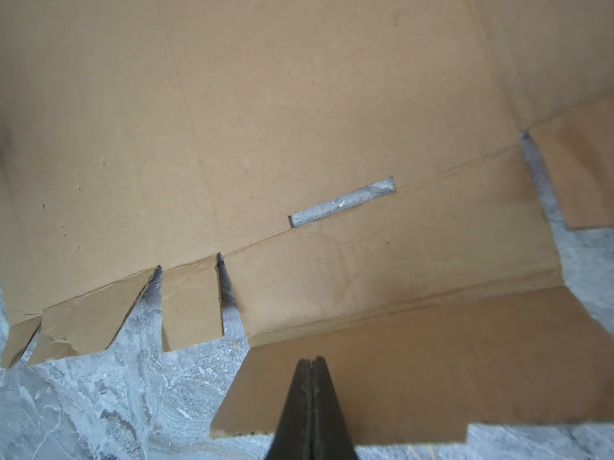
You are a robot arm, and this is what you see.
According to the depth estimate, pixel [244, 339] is 16.3 cm from the camera.
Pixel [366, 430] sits 8.8 cm from the camera.
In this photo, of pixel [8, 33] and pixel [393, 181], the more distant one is pixel [8, 33].
